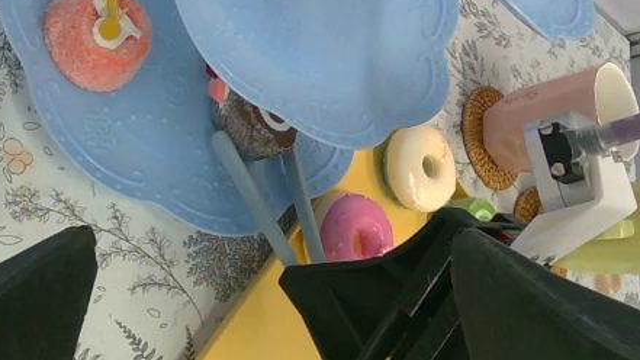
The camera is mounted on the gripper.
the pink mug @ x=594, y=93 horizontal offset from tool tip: Right: 24 cm
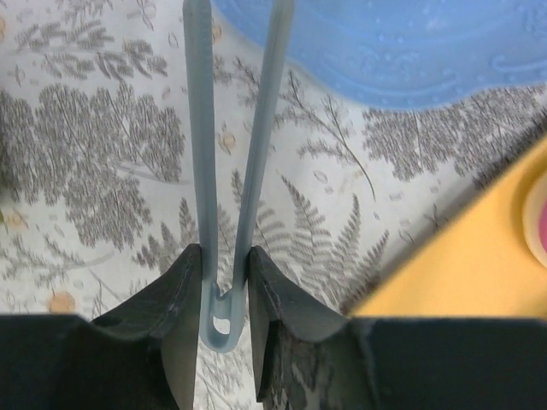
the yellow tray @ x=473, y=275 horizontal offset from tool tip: Right: 14 cm
